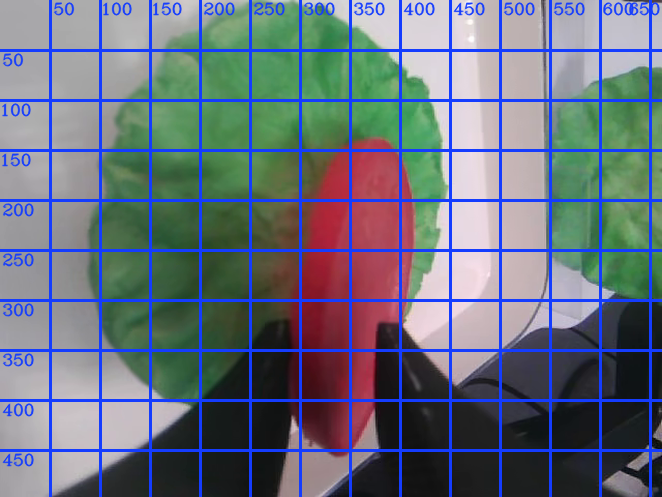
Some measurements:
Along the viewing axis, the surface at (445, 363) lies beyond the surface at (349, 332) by 12 cm.
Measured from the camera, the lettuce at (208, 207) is 13 cm away.
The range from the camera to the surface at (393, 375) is 10 cm.
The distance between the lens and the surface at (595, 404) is 46 cm.
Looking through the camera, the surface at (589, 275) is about 30 cm away.
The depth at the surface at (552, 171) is 26 cm.
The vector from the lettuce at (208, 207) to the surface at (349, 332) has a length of 5 cm.
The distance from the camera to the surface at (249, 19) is 12 cm.
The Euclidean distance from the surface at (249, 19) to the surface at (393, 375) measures 9 cm.
